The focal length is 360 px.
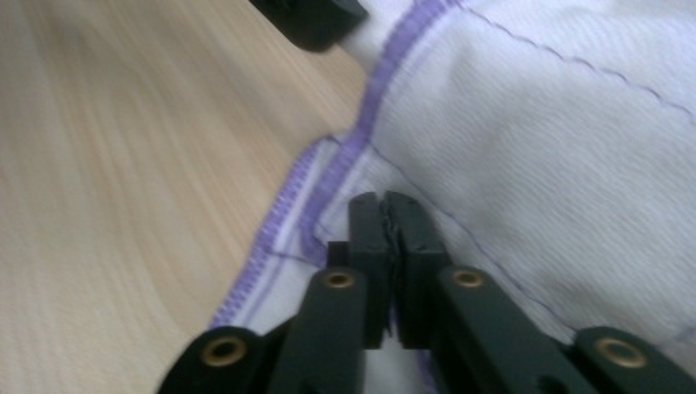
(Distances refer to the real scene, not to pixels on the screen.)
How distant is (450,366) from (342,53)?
14.4cm

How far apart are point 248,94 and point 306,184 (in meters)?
0.051

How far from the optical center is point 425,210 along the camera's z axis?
0.092 meters

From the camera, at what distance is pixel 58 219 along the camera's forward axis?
127mm

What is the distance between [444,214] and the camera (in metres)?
0.091

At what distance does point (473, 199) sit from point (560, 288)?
26 millimetres

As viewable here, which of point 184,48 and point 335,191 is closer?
point 335,191

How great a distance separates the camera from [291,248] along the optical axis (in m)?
0.127

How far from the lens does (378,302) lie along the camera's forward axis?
0.077 meters

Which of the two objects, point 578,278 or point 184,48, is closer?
point 578,278

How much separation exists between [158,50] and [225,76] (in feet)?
0.117

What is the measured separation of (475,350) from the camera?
0.179 ft

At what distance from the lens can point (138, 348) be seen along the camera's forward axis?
0.365ft

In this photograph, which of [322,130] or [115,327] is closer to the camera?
[115,327]

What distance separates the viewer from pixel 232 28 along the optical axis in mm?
171

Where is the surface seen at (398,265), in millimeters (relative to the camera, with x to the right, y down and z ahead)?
(12, 16, 83)

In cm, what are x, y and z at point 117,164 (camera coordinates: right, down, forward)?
(-8.9, -1.2, 13.7)
